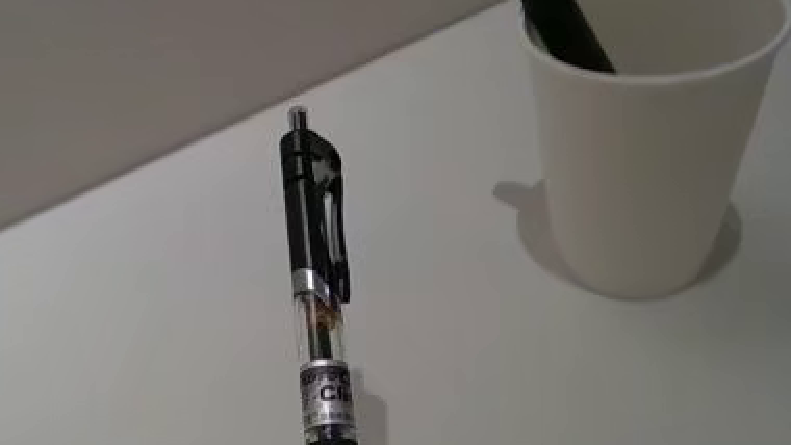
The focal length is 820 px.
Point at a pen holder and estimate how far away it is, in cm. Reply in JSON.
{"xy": [648, 125], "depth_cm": 27.1}
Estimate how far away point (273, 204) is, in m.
0.371
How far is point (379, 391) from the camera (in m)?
0.291
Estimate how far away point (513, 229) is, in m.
0.338
